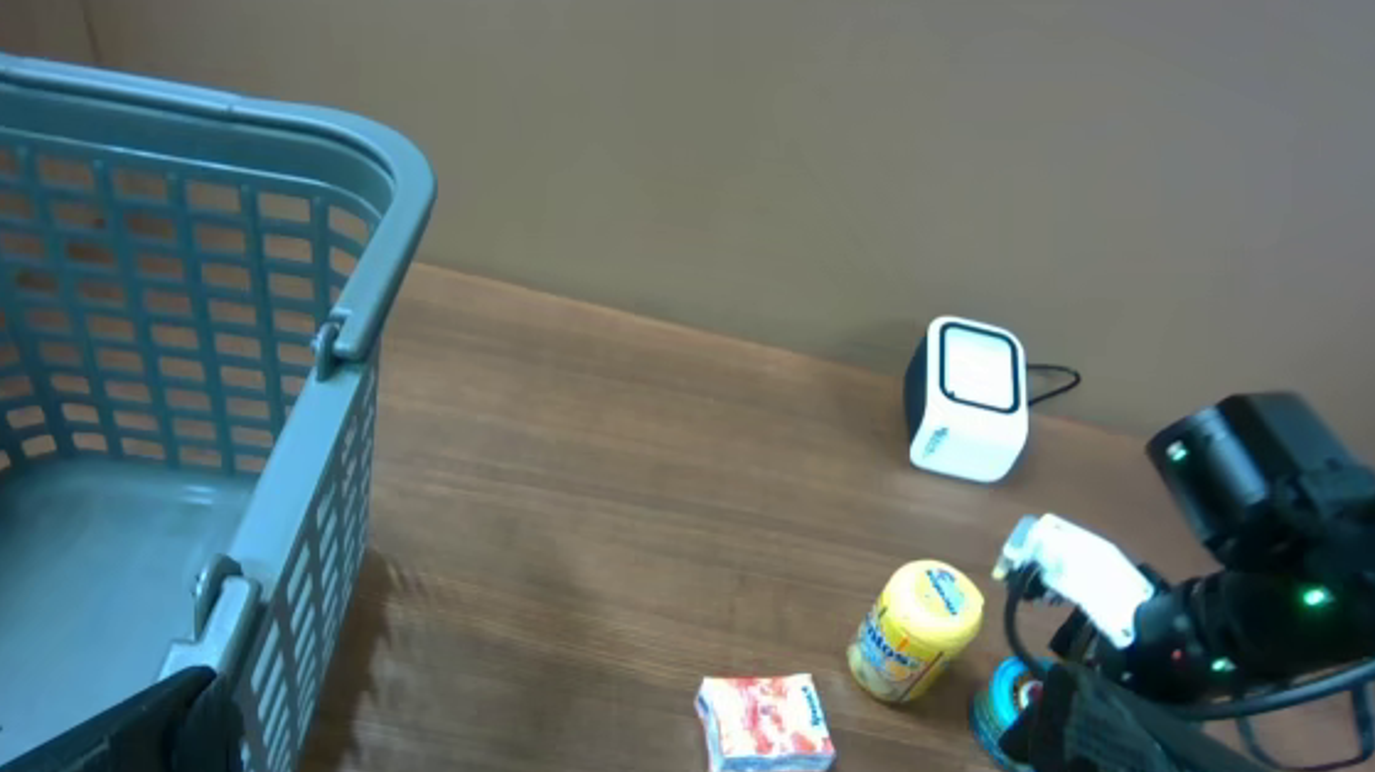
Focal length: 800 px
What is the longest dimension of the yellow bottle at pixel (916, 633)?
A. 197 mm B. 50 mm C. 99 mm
C
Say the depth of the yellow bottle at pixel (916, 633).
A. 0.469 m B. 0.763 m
A
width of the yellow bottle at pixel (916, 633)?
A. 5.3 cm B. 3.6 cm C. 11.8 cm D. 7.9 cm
A
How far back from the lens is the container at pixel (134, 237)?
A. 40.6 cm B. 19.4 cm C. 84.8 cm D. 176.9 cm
A
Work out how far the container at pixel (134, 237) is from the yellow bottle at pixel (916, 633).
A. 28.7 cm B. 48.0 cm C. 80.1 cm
B
